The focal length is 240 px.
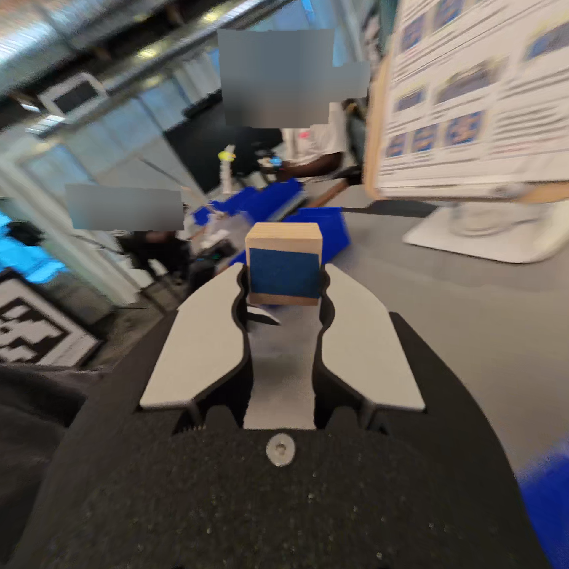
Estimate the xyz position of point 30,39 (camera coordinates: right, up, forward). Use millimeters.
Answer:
(-2306, 2220, 2164)

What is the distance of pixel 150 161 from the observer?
4457 millimetres

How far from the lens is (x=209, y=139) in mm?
3602

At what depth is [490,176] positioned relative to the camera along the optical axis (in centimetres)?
28.8

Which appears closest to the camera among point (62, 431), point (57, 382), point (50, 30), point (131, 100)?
point (62, 431)

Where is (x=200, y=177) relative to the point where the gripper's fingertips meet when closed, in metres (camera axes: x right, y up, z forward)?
(-1.312, 1.668, 3.585)

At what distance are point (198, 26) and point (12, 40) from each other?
246.8 cm

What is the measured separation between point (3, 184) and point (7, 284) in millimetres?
5035

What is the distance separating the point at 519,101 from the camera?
25.6 centimetres

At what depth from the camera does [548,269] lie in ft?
1.022

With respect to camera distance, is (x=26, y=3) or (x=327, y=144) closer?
(x=327, y=144)

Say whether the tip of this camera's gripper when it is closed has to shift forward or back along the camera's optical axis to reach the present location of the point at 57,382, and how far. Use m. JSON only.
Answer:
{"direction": "forward", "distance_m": 0.230}

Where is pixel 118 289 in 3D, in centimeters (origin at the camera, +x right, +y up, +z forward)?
(-321.5, -9.5, 463.6)

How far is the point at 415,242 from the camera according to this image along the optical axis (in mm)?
488

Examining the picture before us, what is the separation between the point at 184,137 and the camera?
137.23 inches

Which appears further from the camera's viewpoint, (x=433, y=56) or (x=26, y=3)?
(x=26, y=3)

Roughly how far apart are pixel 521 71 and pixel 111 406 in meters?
0.435

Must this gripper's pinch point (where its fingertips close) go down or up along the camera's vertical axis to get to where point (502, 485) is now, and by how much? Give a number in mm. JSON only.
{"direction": "down", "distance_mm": 50}

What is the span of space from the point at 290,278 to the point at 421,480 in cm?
9.4

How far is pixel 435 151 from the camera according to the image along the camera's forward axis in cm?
34.7

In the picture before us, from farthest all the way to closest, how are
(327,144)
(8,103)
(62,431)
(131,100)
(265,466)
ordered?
(131,100) > (8,103) > (327,144) > (62,431) > (265,466)

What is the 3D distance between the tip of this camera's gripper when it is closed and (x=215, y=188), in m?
4.192

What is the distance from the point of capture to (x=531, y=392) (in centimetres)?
23.1

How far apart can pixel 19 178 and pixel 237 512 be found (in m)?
5.920

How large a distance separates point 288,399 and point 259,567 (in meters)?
0.356

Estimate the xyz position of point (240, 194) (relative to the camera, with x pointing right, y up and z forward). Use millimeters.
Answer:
(-341, 692, 1837)

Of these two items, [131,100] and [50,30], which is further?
[131,100]
